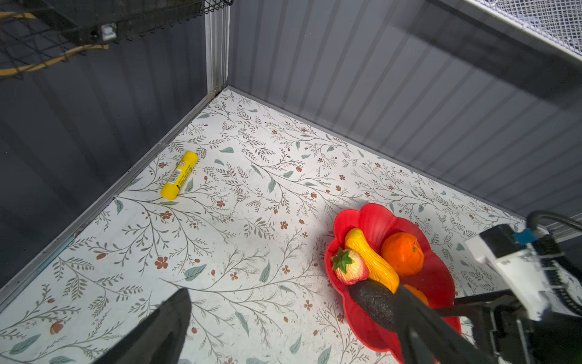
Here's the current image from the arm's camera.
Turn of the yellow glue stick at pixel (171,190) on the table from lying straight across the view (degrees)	80
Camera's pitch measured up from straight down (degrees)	41
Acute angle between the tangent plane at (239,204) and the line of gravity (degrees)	90
